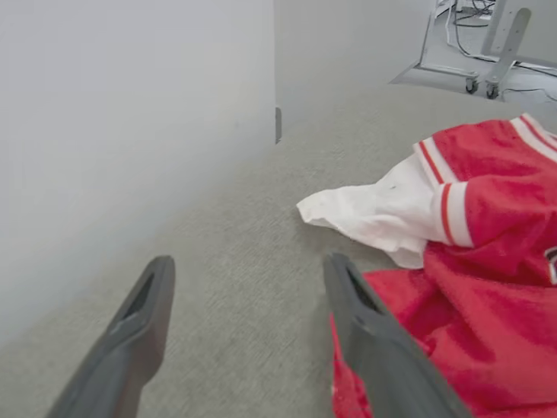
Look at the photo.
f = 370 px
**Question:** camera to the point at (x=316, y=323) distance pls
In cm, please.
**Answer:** The depth is 24.1 cm.

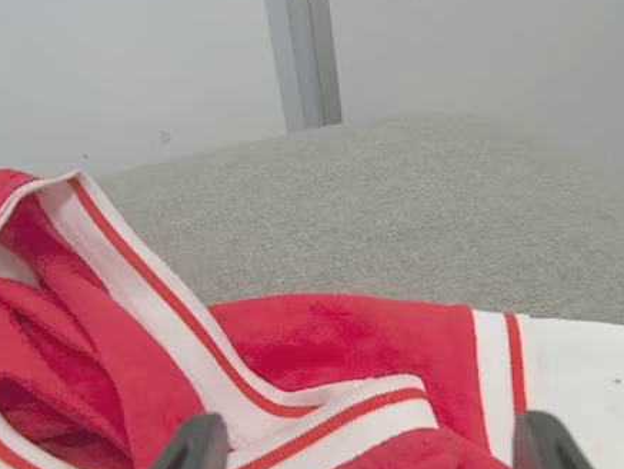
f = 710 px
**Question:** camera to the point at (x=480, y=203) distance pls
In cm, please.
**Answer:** The depth is 31.3 cm.

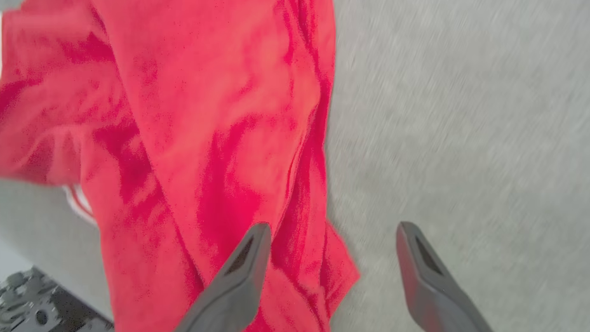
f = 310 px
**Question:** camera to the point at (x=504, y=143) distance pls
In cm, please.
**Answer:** The depth is 16.5 cm.

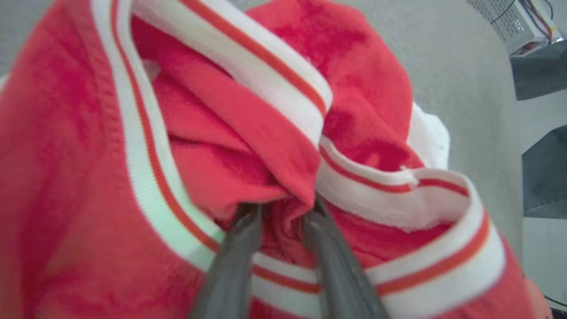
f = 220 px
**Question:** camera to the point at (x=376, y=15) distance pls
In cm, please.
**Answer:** The depth is 17.9 cm.

